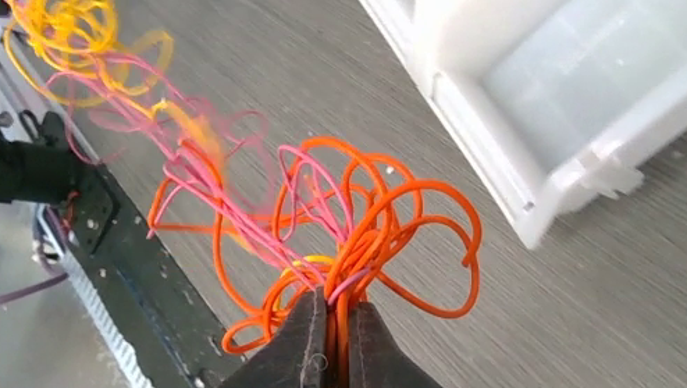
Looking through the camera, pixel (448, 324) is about 36.4 centimetres away.
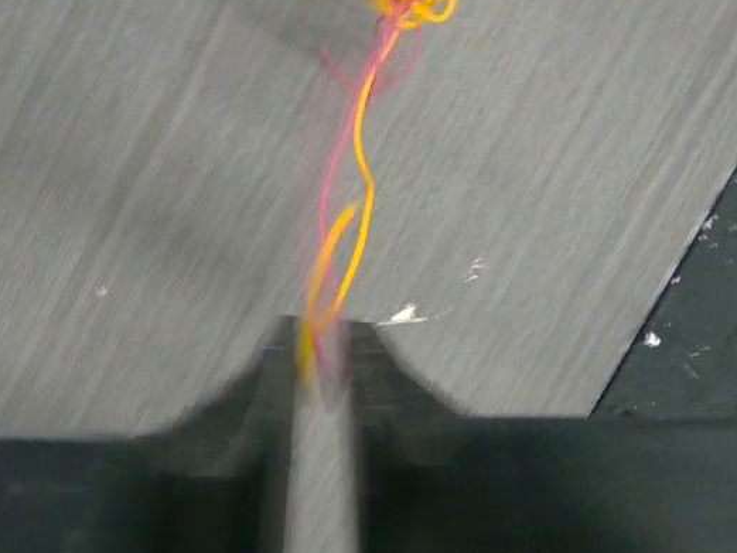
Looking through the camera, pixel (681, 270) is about 28.2 centimetres away.
